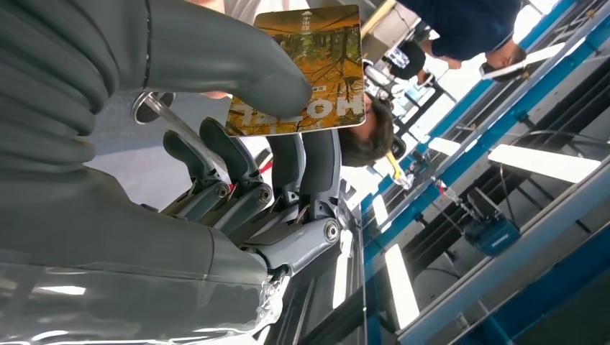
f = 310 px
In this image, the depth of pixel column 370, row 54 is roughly 86 inches.
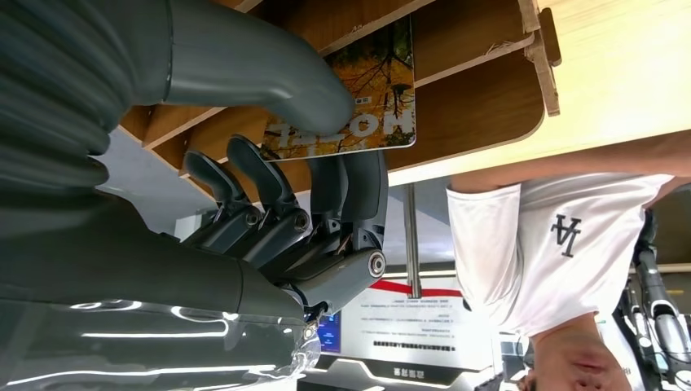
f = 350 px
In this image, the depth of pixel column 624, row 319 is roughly 57 inches.
